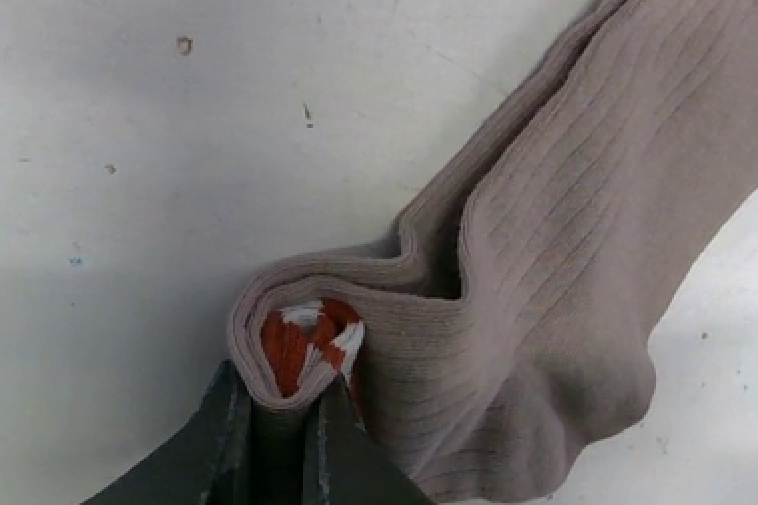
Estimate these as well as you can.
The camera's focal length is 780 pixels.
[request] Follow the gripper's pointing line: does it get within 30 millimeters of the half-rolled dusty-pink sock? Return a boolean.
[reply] false
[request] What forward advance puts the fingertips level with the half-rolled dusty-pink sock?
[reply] 34 millimeters
